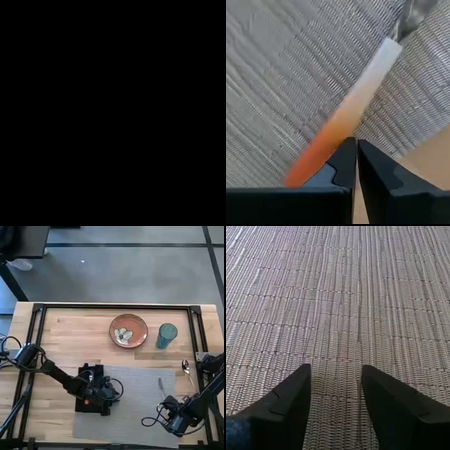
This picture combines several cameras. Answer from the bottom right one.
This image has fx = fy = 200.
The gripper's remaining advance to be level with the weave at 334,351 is 26 millimeters.
